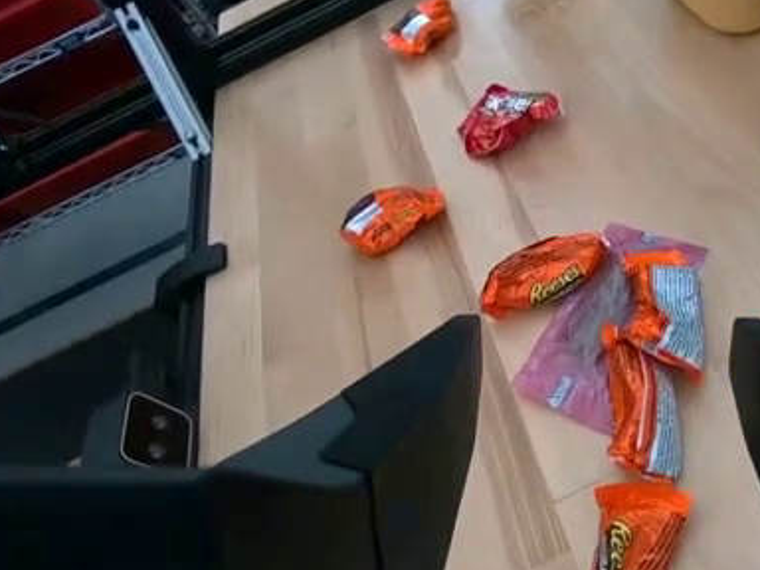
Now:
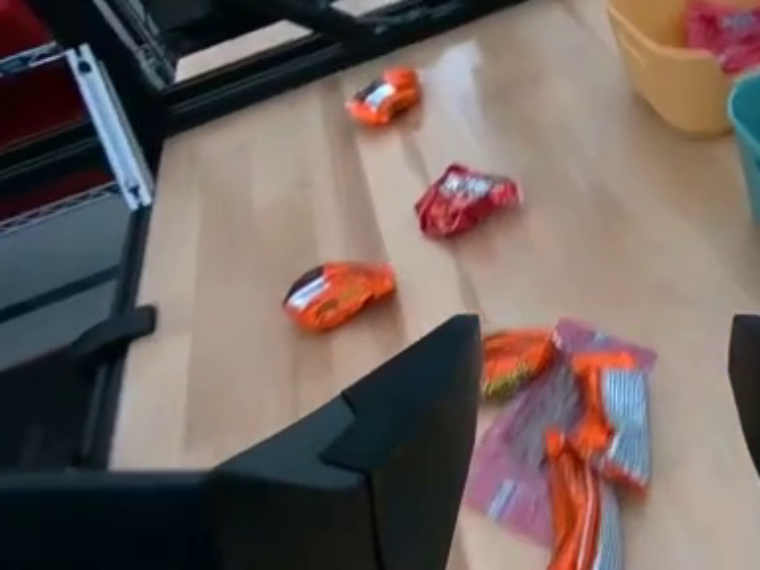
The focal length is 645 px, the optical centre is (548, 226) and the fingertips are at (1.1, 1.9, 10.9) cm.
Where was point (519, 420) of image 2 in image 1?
[573, 321]
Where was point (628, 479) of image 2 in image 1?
[682, 364]
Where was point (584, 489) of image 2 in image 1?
[640, 375]
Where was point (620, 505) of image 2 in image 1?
[676, 387]
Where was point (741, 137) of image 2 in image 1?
out of view
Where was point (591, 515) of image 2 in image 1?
[648, 398]
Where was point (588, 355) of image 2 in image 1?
[638, 254]
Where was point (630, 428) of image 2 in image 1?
[682, 319]
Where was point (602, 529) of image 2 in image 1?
[659, 410]
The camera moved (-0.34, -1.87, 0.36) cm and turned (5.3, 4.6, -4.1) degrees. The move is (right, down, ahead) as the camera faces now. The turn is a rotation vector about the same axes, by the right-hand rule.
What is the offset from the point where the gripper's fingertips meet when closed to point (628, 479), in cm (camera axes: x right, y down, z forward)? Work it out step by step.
Same point in image 1: (682, 364)
Lens distortion: small
Without the rotation = (682, 364) rotated by (-5.3, -4.6, 4.1) degrees = (619, 433)
Disparity in y = 433 - 479 = -46 px
Pixels from centre = 433 - 226 = 207 px
Depth = (focal length * move down - pixels from centre * move ahead) / disparity = (645 * (-1.87) - 207 * 0.36) / (-46) = (-1206.15 - 74.52) / (-46) = -1280.67 / (-46) = 27.8 cm
Right of the camera = (x - centre x) * depth / focal length = (628 - 548) * 27.8 / 645 = 3.4 cm
Down from the camera = (y - centre y) * depth / focal length = (479 - 226) * 27.8 / 645 = 10.9 cm
Offset = (right, down, depth) - fingertips = (3.4, 10.9, 27.8) - (1.1, 1.9, 10.9) = (2.3, 9.0, 16.9) cm
Between the fingers? no
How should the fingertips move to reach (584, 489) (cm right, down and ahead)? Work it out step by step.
Same point in image 1: (640, 375)
Lens distortion: small
Without the rotation = (640, 375) rotated by (-5.3, -4.6, 4.1) degrees = (576, 443)
Disparity in y = 443 - 489 = -46 px
Pixels from centre = 443 - 226 = 217 px
Depth = (focal length * move down - pixels from centre * move ahead) / disparity = (645 * (-1.87) - 217 * 0.36) / (-46) = (-1206.15 - 78.12) / (-46) = -1284.27 / (-46) = 27.9 cm
Right of the camera = (x - centre x) * depth / focal length = (584 - 548) * 27.9 / 645 = 1.6 cm
Down from the camera = (y - centre y) * depth / focal length = (489 - 226) * 27.9 / 645 = 11.4 cm
Offset = (right, down, depth) - fingertips = (1.6, 11.4, 27.9) - (1.1, 1.9, 10.9) = (0.5, 9.5, 17.0) cm
Between the fingers? no
